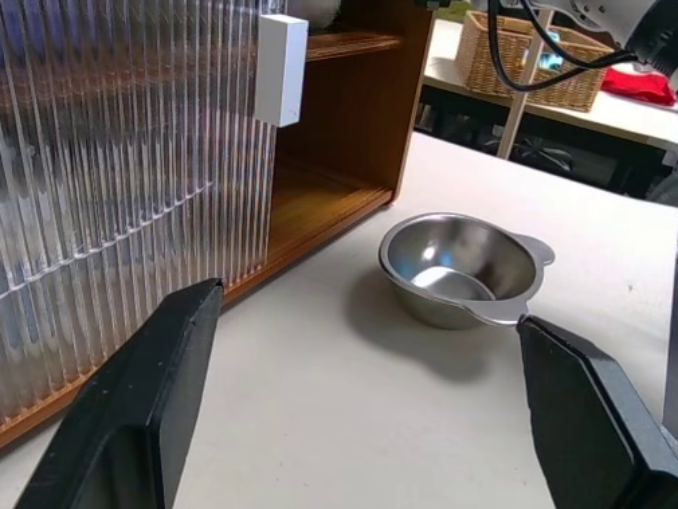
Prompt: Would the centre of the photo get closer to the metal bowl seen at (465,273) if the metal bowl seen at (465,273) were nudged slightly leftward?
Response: yes

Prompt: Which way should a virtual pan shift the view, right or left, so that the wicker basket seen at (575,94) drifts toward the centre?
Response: right

